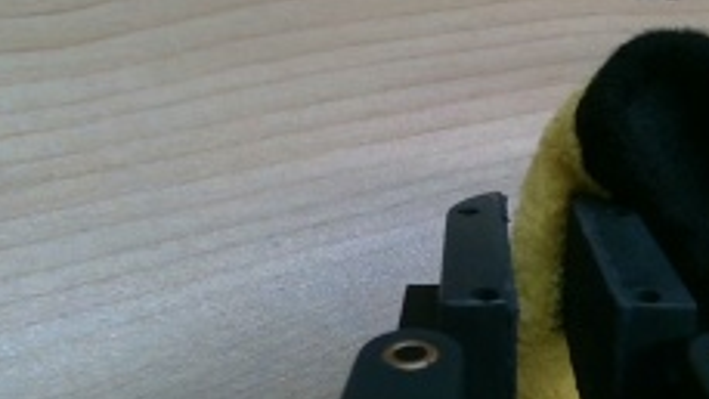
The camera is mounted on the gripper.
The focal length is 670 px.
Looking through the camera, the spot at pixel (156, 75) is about 14.0 cm away.
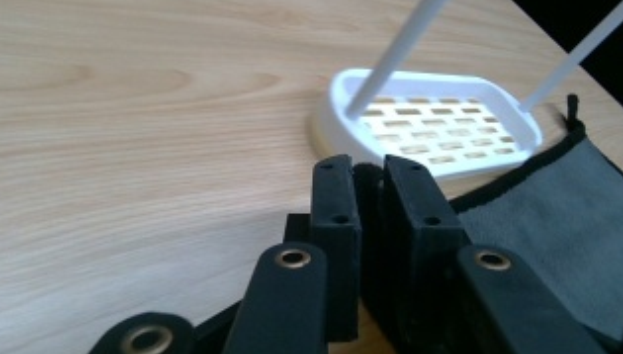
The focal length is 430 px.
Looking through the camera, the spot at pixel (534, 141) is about 27.0 cm away.
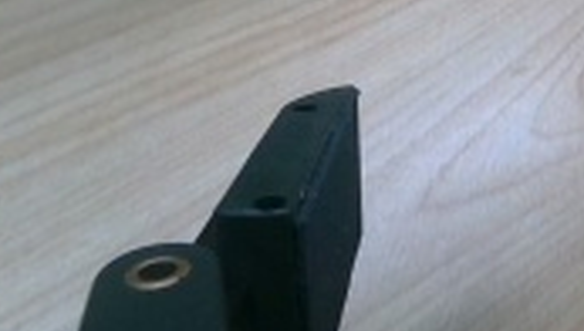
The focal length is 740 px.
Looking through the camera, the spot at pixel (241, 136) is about 15.3 cm away.
